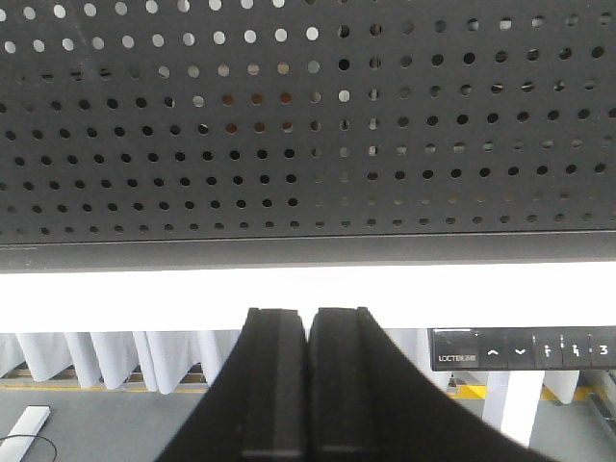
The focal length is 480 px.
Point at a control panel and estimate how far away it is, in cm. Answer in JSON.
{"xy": [520, 353], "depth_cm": 29.1}
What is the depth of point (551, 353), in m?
0.289
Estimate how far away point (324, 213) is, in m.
0.290
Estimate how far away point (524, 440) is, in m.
0.655
